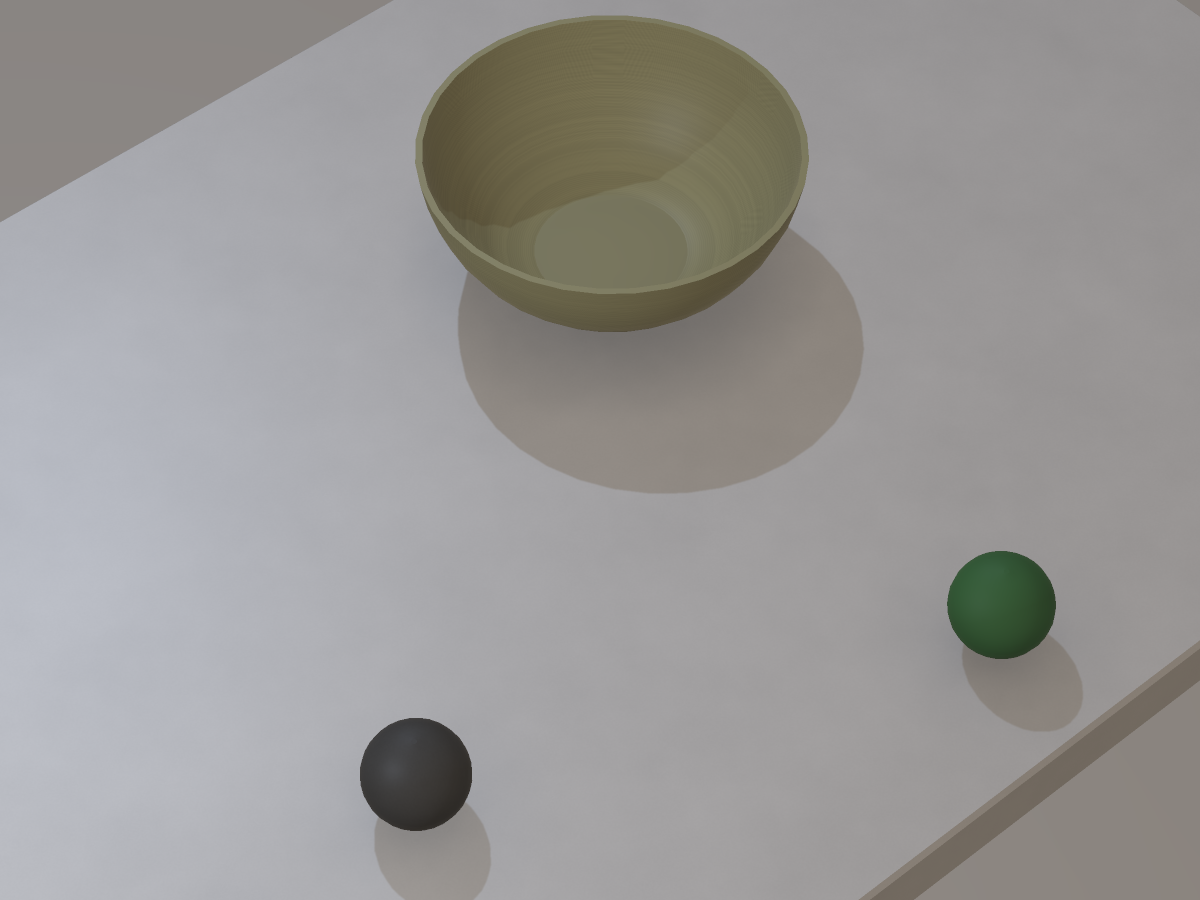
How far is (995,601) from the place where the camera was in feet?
4.438

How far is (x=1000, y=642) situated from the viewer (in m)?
1.357

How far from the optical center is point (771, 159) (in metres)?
1.509

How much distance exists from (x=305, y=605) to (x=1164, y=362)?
1.260 feet

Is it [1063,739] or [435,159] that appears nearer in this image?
[1063,739]

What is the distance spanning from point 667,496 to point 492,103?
0.681 feet

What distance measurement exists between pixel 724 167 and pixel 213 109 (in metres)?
0.239

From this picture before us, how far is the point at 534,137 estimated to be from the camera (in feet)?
5.054

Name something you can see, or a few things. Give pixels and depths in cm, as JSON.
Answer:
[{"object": "ball", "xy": [1001, 604], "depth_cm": 135.2}]

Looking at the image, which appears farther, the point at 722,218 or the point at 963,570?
the point at 722,218

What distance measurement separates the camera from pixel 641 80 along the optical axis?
154.1 centimetres

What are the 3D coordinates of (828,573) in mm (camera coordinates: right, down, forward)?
(93, 50, 1411)

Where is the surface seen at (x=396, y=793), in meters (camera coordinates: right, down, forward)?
(-0.076, 0.129, 1.300)

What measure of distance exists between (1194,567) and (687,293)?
0.772 feet

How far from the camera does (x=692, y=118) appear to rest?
5.048 feet

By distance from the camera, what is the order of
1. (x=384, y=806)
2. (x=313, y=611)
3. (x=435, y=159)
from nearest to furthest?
(x=384, y=806), (x=313, y=611), (x=435, y=159)

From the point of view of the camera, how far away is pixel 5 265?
1.519 m

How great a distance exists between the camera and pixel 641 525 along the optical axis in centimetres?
142.6
